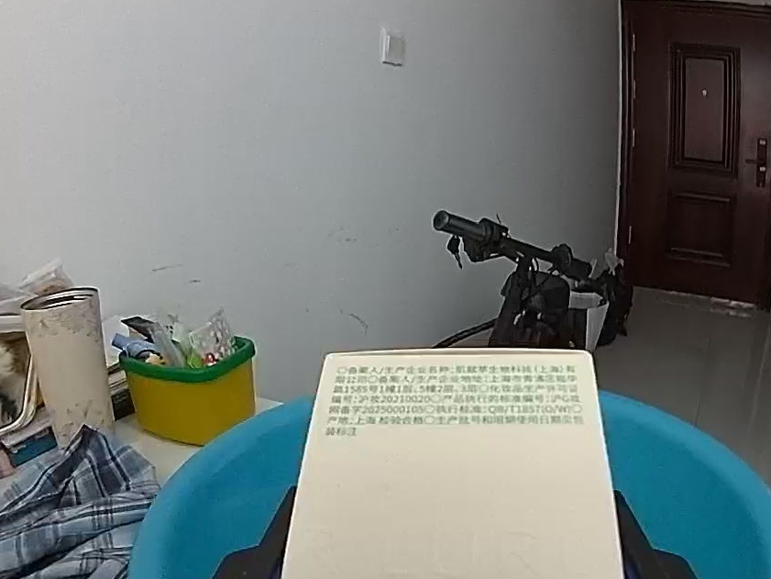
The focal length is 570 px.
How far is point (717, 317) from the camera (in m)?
3.434
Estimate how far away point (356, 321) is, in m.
1.349
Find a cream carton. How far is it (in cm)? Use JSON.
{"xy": [453, 513], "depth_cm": 9.5}
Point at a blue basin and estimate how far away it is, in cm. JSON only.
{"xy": [728, 504], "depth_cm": 28.3}
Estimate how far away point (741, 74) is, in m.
3.110
